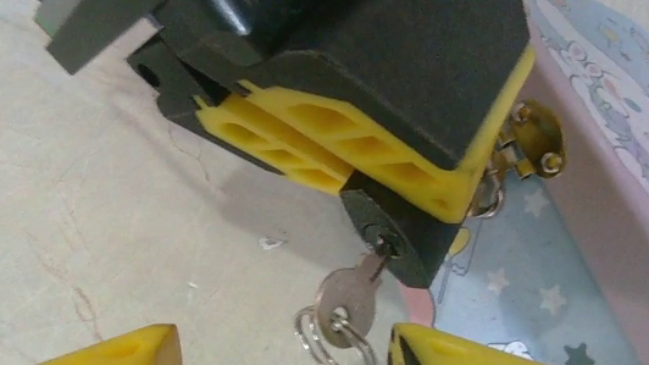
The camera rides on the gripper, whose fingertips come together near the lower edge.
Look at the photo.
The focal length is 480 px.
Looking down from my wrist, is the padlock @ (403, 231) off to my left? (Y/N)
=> N
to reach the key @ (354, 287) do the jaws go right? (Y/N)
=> Y
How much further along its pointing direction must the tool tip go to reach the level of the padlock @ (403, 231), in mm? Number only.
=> 14
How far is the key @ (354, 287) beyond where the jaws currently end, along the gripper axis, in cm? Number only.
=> 1.4
